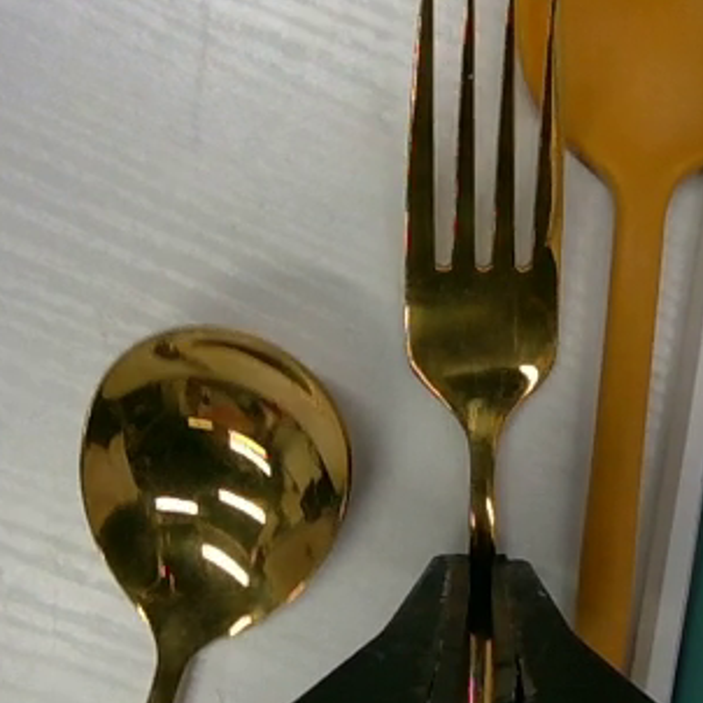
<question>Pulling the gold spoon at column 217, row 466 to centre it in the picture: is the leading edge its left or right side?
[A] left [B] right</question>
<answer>[B] right</answer>
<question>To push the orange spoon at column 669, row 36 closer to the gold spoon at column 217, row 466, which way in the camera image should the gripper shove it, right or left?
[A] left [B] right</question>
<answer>[A] left</answer>
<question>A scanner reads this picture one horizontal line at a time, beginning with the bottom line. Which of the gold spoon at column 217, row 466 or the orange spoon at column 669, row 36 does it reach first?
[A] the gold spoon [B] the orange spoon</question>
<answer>[A] the gold spoon</answer>
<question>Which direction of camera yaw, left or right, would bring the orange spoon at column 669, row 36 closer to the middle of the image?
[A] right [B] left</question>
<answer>[A] right</answer>
